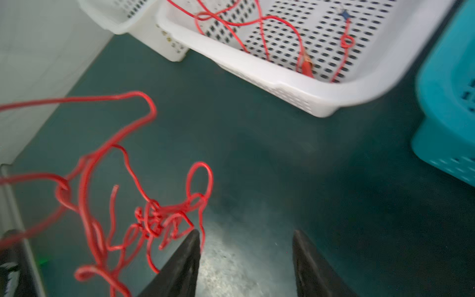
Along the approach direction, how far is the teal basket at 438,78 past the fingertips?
0.032 m or so.
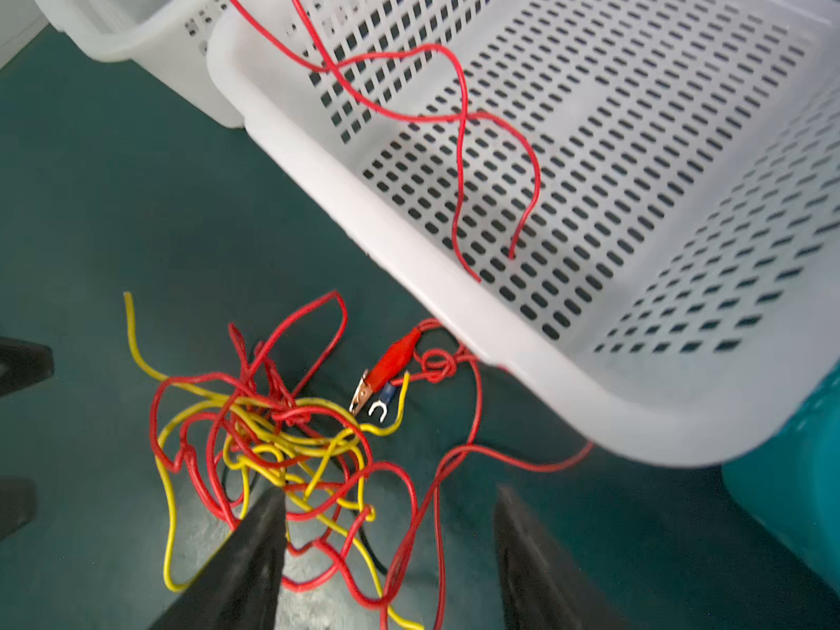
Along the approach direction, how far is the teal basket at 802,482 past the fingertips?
0.028 m or so.
